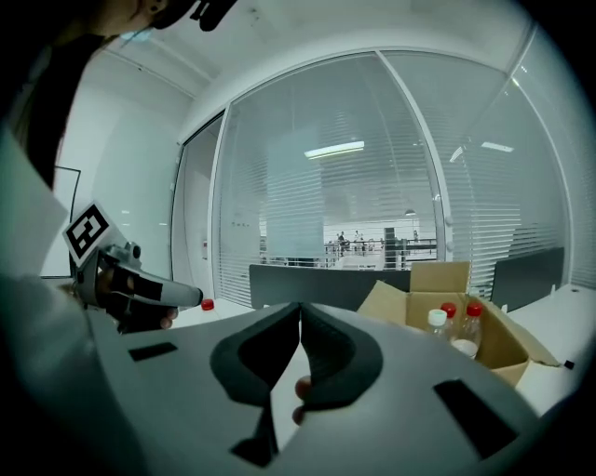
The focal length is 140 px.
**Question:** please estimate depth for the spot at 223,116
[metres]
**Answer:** It's about 0.937 m away.

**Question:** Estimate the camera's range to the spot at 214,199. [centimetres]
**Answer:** Estimated at 88.4 cm.

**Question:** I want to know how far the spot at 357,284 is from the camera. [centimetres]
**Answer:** 48.8 cm, roughly.

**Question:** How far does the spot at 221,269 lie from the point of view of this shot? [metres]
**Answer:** That's 0.877 m.

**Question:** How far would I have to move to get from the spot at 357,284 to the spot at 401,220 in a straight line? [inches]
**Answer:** About 12.2 in.

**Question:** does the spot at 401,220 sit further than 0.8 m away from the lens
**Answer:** No

